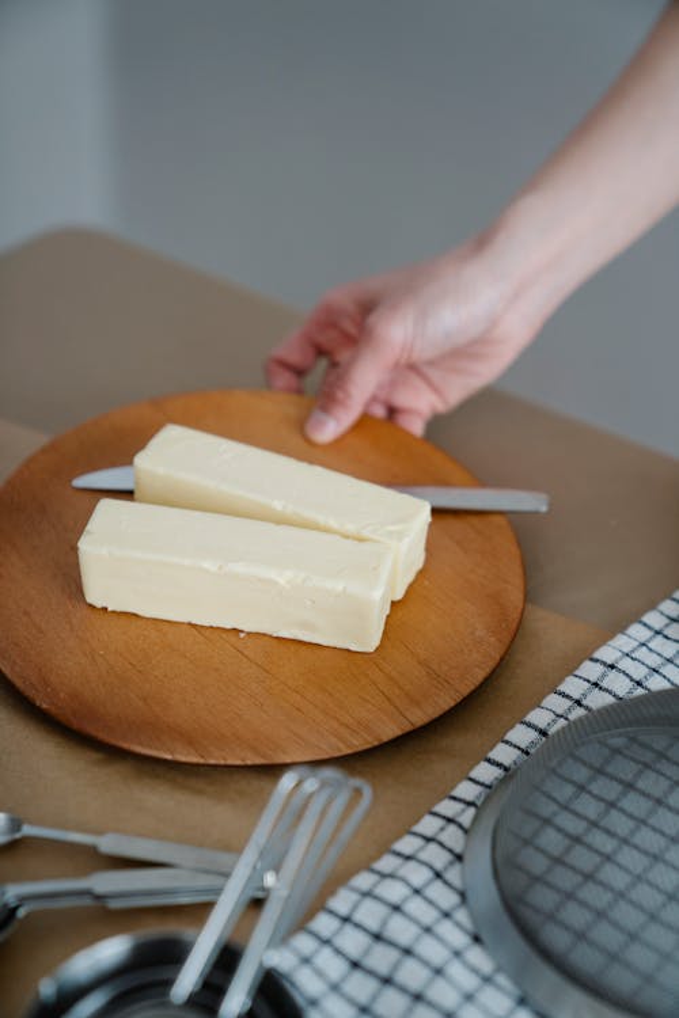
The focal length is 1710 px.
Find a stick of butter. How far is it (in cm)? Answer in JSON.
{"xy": [235, 574], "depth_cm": 63.0}
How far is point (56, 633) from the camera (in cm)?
63.8
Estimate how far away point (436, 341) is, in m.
0.771
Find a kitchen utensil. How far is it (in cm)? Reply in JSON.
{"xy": [417, 490], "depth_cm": 70.9}
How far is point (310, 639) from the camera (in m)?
0.640
